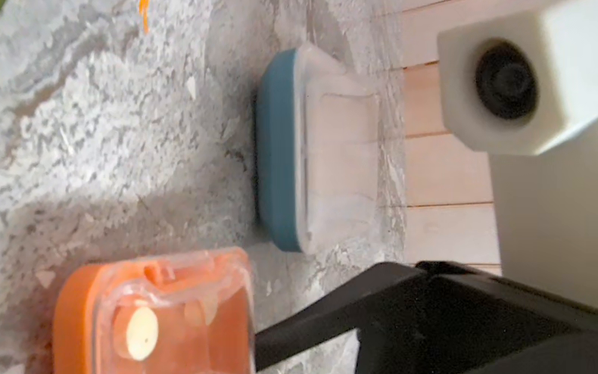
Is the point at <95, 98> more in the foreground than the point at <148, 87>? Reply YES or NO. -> YES
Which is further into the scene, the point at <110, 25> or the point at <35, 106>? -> the point at <110, 25>
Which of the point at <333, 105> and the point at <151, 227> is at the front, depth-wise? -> the point at <151, 227>
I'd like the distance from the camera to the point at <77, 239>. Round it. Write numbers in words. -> ten centimetres
